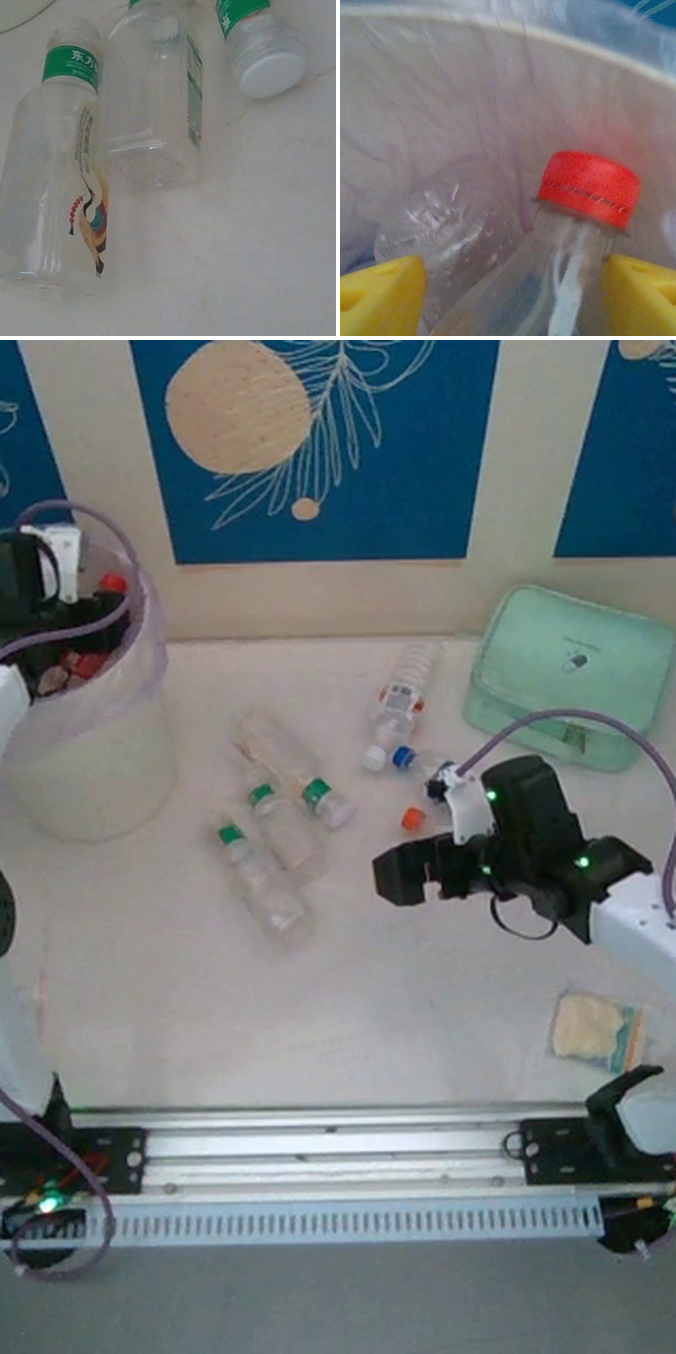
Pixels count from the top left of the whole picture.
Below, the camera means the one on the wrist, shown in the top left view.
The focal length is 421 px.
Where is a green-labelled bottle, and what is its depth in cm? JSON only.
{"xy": [51, 195], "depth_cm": 24.1}
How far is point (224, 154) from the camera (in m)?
0.270
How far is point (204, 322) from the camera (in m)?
0.247
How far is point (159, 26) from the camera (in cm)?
25.5
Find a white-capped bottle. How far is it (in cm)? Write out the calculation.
Pixel: (257, 35)
Endpoints: (223, 40), (287, 24)
Size in pixels = √((287 - 223)² + (40 - 24)²) = 66 px
Real size ≈ 3.5 cm
Depth = focal length · real size / size in pixels = 421 · 3.5 / 66 = 22.3 cm
